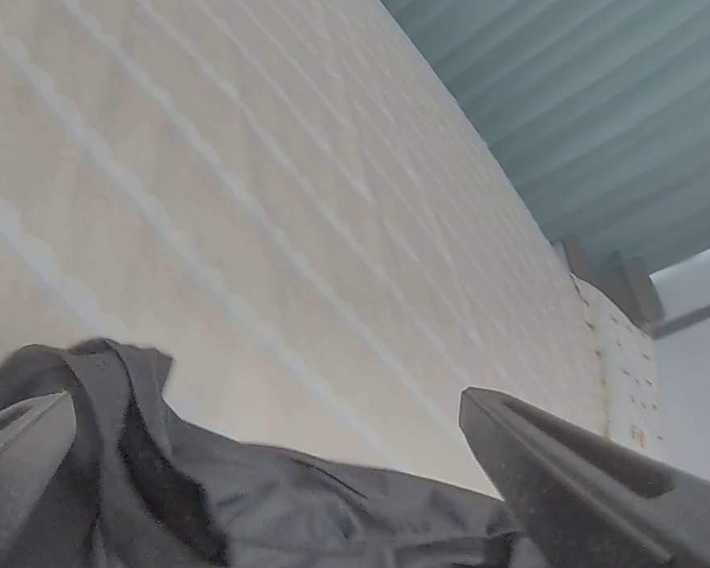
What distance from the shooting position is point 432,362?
1.482 ft

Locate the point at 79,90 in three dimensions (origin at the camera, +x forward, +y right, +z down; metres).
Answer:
(0.210, -0.173, -0.119)

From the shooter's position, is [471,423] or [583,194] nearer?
[471,423]

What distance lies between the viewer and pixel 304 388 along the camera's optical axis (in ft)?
0.971

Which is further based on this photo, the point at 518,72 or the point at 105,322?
the point at 518,72

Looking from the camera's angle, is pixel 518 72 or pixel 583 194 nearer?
pixel 518 72

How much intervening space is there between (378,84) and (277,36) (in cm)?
24.5

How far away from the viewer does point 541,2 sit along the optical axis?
1133 mm

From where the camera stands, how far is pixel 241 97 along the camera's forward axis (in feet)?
1.127

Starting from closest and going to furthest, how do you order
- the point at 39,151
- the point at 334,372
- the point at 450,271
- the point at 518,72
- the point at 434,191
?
1. the point at 39,151
2. the point at 334,372
3. the point at 450,271
4. the point at 434,191
5. the point at 518,72

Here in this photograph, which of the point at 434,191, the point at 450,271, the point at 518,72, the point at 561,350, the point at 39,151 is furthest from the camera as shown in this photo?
the point at 518,72

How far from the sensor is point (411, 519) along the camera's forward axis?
1.046 feet

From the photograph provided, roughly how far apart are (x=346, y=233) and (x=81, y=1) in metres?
0.309

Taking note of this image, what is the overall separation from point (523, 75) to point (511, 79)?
44mm

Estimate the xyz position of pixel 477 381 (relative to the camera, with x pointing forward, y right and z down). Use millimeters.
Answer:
(527, 151, 121)

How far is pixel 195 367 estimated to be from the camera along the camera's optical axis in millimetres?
231

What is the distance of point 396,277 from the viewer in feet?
1.485

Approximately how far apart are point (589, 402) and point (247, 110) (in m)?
1.036

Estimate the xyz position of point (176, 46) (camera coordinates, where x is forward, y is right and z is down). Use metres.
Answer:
(0.295, -0.146, -0.198)

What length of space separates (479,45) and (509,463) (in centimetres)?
148.7

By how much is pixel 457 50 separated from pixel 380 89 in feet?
2.807

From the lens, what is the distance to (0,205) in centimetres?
15.9

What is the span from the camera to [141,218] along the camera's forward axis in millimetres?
228
